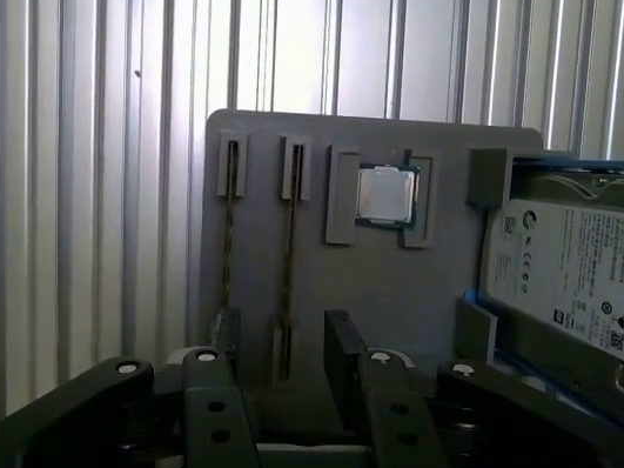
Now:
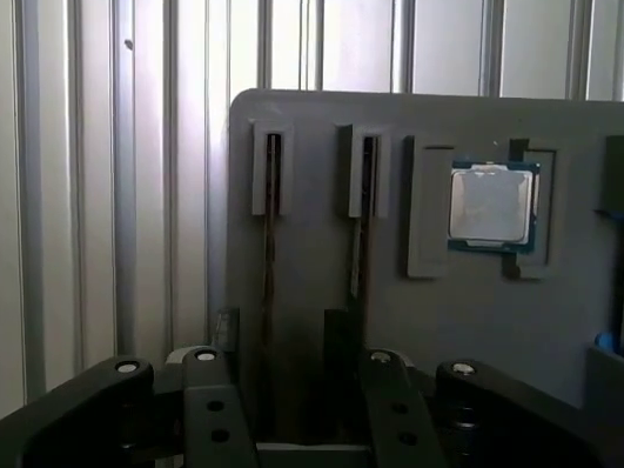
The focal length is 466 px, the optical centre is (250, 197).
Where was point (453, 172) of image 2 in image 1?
[360, 171]
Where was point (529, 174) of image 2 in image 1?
[412, 174]
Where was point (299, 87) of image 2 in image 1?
[255, 108]
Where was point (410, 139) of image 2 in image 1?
[330, 147]
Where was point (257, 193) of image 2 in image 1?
[221, 181]
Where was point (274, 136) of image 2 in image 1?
[233, 143]
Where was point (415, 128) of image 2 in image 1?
[333, 139]
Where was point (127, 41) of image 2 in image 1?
[136, 72]
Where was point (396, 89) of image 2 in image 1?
[324, 112]
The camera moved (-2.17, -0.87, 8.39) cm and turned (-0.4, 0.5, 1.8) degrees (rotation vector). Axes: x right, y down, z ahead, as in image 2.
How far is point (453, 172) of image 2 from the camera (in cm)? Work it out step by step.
Match in image 1: (360, 171)
Lens distortion: small
Without the rotation = (360, 171) rotated by (0.4, -0.5, -1.8) degrees = (355, 164)
Shift in x = 355 - 453 = -98 px
Pixels from centre = 355 - 250 = 105 px
Depth = (focal length · move right - pixels from centre · move ahead) / shift = (466 · (-2.17) - 105 · 8.39) / (-98) = (-1011.22 - 880.95) / (-98) = -1892.17 / (-98) = 19.3 cm
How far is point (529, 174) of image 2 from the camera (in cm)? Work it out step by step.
Match in image 1: (412, 174)
Lens distortion: small
Without the rotation = (412, 174) rotated by (0.4, -0.5, -1.8) degrees = (407, 166)
Shift in x = 407 - 529 = -122 px
Pixels from centre = 407 - 250 = 157 px
Depth = (focal length · move right - pixels from centre · move ahead) / shift = (466 · (-2.17) - 157 · 8.39) / (-122) = (-1011.22 - 1317.23) / (-122) = -2328.45 / (-122) = 19.1 cm
